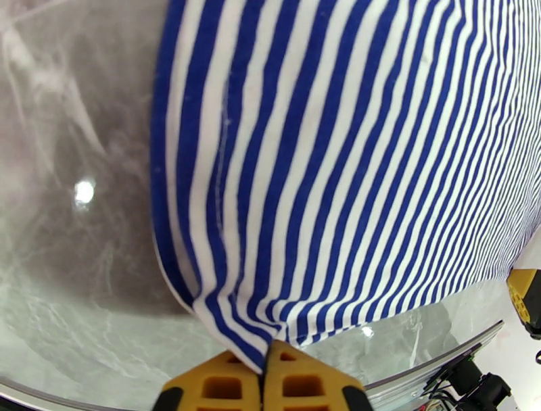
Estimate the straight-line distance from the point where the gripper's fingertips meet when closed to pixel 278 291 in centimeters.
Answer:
2.2

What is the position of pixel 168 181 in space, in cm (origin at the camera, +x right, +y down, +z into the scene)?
(-2.4, -0.8, 6.8)

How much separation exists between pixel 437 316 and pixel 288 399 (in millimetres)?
188

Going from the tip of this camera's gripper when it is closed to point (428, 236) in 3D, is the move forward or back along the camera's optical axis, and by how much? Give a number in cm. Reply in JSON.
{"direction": "forward", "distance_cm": 2.5}

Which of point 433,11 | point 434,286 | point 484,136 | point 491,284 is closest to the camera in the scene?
point 433,11

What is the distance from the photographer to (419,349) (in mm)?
213

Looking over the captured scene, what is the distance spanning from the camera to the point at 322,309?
111 mm

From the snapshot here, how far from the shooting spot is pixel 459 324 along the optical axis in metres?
0.229

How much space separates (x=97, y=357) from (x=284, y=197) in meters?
0.106

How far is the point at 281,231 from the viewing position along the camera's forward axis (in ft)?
0.282

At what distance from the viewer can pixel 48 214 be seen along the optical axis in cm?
6.3

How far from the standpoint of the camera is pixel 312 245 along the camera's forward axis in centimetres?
9.3

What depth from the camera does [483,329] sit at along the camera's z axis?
336 mm

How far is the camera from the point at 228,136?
6.7 cm

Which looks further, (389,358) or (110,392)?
(389,358)

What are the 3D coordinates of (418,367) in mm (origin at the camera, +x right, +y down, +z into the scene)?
(192, 191, 267)

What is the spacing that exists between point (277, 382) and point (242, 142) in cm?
6.2

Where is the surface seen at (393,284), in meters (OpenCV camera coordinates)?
(0.062, 0.035, 0.123)

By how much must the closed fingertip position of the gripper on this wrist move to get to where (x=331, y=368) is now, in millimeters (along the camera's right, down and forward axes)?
(16, -5, -22)

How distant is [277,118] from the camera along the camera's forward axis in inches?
2.72

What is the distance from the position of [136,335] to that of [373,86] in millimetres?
120

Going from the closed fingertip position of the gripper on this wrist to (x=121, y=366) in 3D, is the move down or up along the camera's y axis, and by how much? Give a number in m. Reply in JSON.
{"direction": "down", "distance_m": 0.022}

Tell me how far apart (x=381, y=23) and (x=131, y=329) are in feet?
0.439

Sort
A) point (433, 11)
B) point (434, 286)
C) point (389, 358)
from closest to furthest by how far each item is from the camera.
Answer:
point (433, 11) → point (434, 286) → point (389, 358)

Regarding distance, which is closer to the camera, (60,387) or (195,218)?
(195,218)

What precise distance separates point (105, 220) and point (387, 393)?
0.366 meters

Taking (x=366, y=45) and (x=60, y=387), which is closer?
(x=366, y=45)
